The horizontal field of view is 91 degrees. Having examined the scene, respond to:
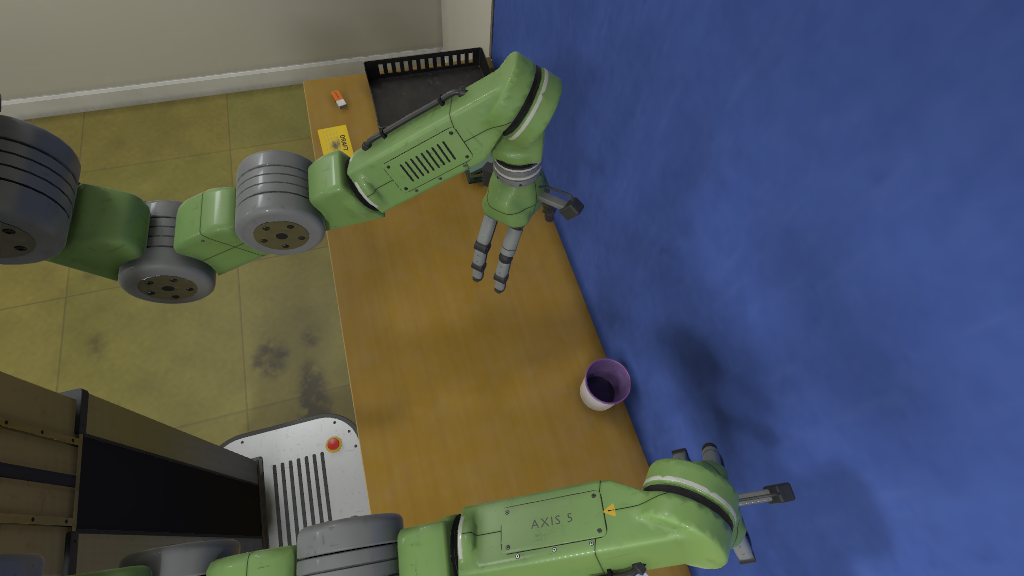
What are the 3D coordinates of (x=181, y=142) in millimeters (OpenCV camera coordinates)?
(-1470, -647, 2237)

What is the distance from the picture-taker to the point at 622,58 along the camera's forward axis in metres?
0.788

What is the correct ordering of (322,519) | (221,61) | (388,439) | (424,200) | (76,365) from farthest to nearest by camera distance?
(221,61) > (76,365) > (322,519) > (424,200) > (388,439)

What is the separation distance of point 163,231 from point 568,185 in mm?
786

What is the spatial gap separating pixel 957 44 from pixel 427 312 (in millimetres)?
975

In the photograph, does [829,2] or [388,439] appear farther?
[388,439]

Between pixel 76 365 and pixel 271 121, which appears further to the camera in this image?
pixel 271 121

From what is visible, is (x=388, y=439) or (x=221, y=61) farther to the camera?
(x=221, y=61)

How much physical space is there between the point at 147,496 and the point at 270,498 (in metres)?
0.570

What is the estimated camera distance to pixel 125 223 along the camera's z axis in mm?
561

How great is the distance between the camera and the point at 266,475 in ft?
4.680

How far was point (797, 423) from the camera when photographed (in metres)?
0.585

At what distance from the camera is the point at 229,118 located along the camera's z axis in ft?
7.616

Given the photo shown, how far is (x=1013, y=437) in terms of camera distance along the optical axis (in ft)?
1.204

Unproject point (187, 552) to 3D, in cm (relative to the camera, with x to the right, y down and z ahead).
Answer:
(-29.3, 23.9, 45.5)

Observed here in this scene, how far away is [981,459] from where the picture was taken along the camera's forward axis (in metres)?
0.392

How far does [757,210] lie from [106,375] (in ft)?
6.909

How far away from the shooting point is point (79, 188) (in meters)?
0.549

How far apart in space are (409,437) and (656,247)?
0.614 meters

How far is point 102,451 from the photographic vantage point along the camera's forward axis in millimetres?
788

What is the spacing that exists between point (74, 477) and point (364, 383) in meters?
0.473

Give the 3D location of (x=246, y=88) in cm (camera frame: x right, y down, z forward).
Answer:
(-126.4, -95.0, 239.6)

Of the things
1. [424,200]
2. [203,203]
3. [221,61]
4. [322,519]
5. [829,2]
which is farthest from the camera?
[221,61]
